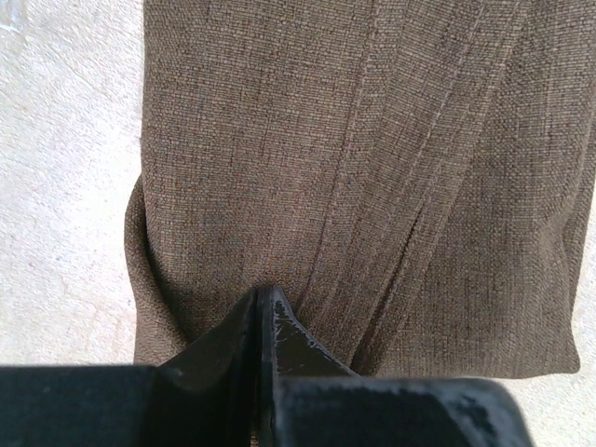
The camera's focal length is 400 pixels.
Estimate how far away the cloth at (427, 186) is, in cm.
13.9
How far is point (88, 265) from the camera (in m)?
0.15
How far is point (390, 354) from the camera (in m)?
0.15
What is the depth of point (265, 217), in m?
0.14
